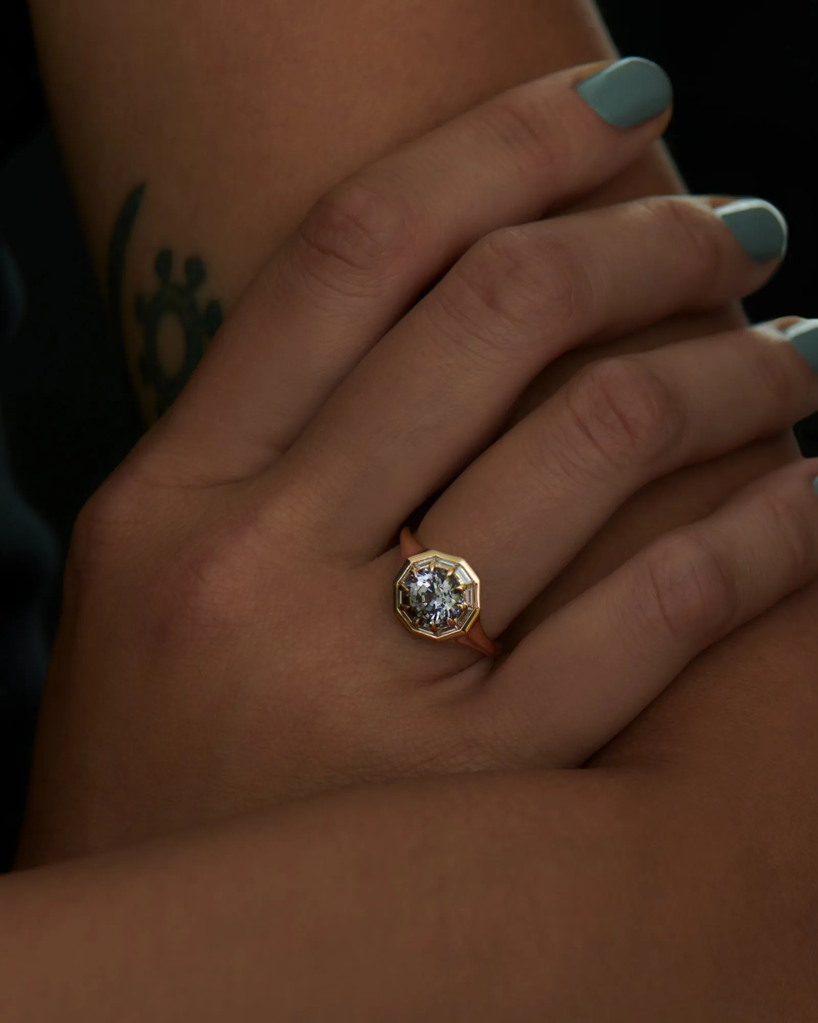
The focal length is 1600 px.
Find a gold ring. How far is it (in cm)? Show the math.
Pixel: (439, 596)
Edge pixels: (401, 531), (489, 654)
Apparent span = sqrt((489 - 401)^2 + (654 - 531)^2) = 151 px
Actual span: about 1.9 cm
Depth = focal length * actual span / apparent span = 1600 * 1.9 / 151 = 20.1 cm
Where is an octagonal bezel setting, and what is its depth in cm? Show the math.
Pixel: (453, 573)
Edge pixels: (413, 554), (462, 634)
Apparent span = sqrt((462 - 413)^2 + (634 - 554)^2) = 94 px
Actual span: about 1.2 cm
Depth = focal length * actual span / apparent span = 1600 * 1.2 / 94 = 20.4 cm
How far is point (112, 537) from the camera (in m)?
0.215
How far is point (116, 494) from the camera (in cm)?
21.7
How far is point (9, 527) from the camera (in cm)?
29.1
